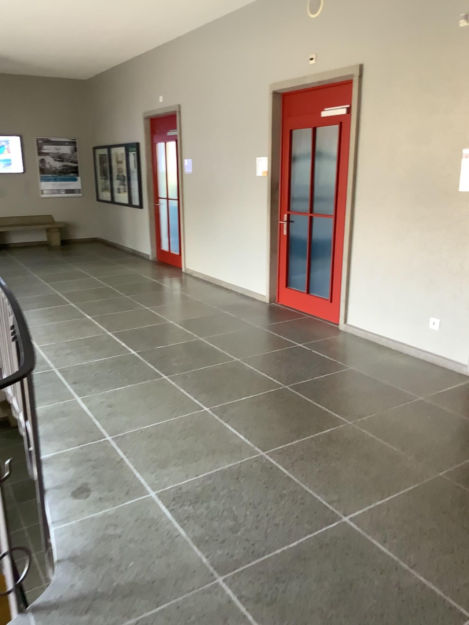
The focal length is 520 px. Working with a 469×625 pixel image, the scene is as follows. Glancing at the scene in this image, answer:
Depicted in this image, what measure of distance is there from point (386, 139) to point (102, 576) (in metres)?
3.92

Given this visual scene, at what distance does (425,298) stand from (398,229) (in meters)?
0.64

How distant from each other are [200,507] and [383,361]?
240cm

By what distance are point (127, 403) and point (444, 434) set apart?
2104mm

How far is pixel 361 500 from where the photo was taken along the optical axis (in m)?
2.57

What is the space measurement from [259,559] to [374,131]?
12.1 feet

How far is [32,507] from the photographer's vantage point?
6.68ft

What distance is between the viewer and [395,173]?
4.42m

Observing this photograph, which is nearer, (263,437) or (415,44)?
(263,437)

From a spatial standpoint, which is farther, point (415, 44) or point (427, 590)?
point (415, 44)

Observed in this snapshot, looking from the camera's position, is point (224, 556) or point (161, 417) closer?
point (224, 556)

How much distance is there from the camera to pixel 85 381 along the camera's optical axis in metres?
4.01

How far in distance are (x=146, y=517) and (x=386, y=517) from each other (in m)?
1.13

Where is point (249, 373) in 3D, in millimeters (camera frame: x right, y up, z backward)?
(126, -547, -4164)

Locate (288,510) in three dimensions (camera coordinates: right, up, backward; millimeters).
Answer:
(266, -995, -2514)

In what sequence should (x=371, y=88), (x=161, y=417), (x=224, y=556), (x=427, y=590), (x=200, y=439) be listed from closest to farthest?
(x=427, y=590) < (x=224, y=556) < (x=200, y=439) < (x=161, y=417) < (x=371, y=88)

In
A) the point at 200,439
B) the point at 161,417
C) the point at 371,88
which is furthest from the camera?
the point at 371,88

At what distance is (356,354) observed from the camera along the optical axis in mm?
4551

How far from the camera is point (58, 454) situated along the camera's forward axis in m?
2.99

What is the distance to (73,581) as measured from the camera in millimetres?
2070

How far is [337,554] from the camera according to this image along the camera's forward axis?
221 cm

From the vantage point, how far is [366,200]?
4.75 meters

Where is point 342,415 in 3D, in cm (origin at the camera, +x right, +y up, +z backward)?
(72, -73, -344)
